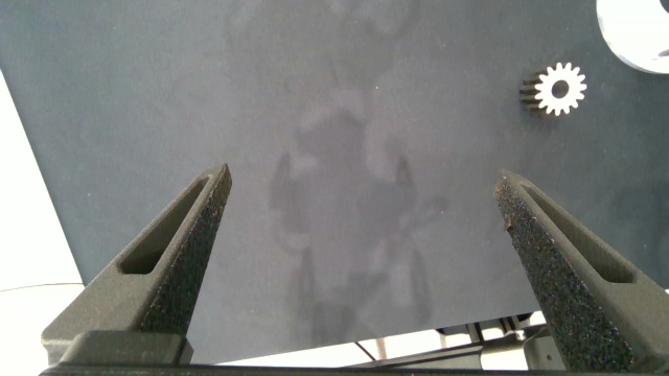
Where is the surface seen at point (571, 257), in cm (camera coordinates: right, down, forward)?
(5.8, 1.7, 8.2)

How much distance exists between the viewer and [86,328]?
0.063 metres

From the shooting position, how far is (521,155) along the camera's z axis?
31.6 cm

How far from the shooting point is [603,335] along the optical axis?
7.0 centimetres

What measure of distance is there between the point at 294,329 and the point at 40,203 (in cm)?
27.7

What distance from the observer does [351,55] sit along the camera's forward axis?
0.974ft

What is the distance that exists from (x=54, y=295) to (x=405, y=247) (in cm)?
35.9

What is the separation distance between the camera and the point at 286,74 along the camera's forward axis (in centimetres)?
30.0

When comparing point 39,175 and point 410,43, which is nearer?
point 410,43

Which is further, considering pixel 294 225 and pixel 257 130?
pixel 294 225

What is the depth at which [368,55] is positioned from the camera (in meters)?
0.297

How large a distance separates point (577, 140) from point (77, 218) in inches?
18.94

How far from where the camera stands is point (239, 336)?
0.357m

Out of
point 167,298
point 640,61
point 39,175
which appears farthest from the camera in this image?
point 39,175

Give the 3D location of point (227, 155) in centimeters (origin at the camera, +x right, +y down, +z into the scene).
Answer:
(-9.9, -3.0, 31.5)

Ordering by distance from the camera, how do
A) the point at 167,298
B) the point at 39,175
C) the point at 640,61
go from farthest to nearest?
the point at 39,175
the point at 640,61
the point at 167,298

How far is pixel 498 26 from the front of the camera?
29.1 centimetres

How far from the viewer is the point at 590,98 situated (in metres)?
0.304

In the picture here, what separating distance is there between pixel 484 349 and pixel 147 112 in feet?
1.477

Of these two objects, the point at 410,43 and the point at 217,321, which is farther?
the point at 217,321

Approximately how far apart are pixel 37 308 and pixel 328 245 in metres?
0.308

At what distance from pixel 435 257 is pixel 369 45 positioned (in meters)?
0.211

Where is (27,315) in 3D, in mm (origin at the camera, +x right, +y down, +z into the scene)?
(-317, 133, 348)
